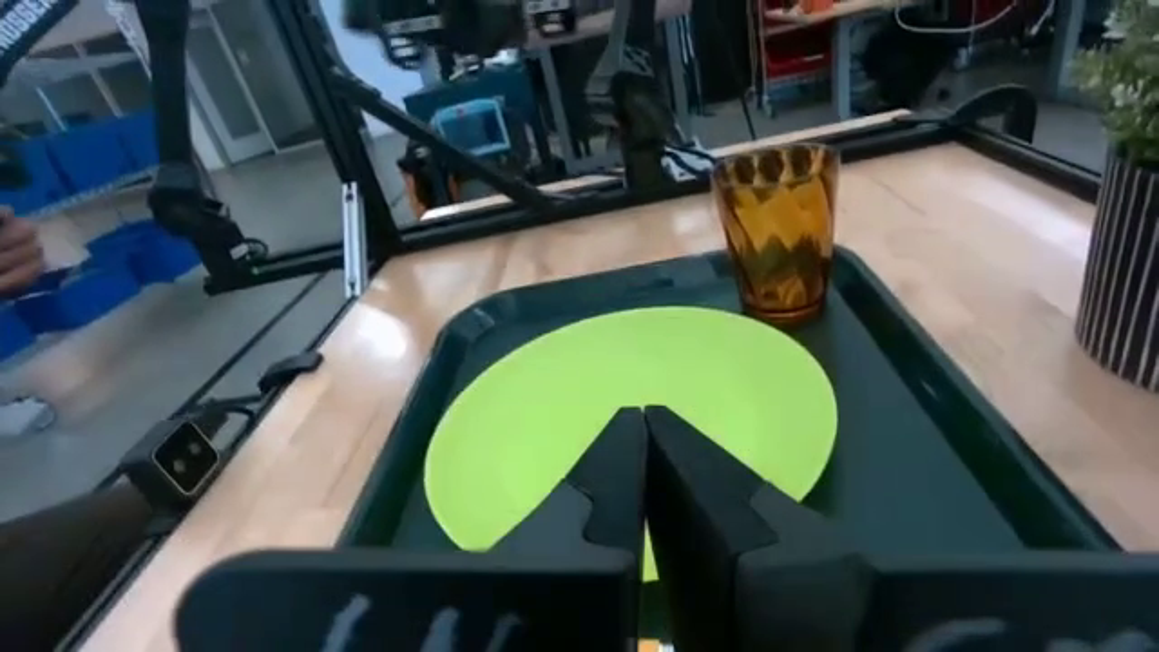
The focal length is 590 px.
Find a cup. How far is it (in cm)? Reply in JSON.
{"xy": [783, 299], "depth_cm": 41.9}
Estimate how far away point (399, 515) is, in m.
0.343
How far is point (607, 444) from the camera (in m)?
0.086
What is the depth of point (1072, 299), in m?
0.375
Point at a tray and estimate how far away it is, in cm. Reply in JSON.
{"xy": [935, 486], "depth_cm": 28.1}
